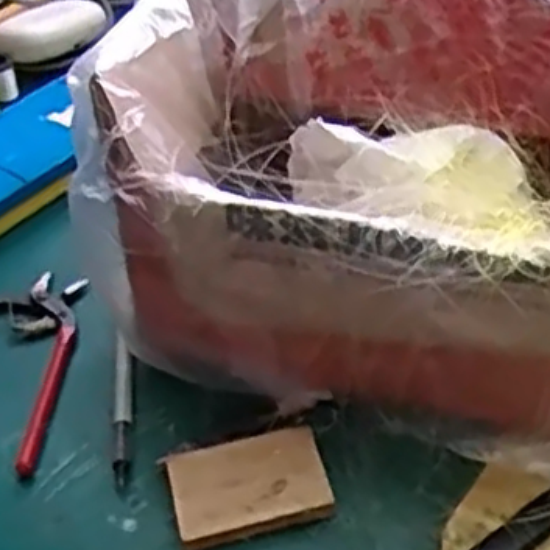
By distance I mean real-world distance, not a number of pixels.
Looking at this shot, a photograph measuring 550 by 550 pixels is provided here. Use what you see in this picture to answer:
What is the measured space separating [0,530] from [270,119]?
26.5 cm

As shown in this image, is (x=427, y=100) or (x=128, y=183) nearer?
(x=128, y=183)

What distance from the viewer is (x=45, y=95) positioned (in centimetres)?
67.0

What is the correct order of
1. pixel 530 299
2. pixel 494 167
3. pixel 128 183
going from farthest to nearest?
pixel 494 167 > pixel 128 183 > pixel 530 299

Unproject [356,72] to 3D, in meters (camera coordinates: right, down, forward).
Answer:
(0.045, -0.111, 0.530)

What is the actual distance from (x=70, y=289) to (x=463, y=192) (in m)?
0.240

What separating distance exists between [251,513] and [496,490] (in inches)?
4.59

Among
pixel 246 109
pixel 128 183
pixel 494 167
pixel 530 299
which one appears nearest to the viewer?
pixel 530 299

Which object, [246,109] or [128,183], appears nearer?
[128,183]

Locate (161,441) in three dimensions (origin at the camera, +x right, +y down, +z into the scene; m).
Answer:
(-0.057, 0.084, 0.490)

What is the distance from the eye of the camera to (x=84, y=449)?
48.5cm

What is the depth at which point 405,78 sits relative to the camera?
51.2 cm

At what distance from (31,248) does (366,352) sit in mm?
260

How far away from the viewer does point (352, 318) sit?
1.372 feet

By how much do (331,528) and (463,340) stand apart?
0.360ft

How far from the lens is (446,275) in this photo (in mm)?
403

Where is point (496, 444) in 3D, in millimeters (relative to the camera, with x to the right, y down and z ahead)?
(104, 80, 448)

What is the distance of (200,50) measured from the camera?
50.1cm

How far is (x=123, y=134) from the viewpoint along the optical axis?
1.438 ft

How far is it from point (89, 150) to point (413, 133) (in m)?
0.174

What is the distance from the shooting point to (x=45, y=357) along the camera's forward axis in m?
0.540

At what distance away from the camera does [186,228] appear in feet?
1.448
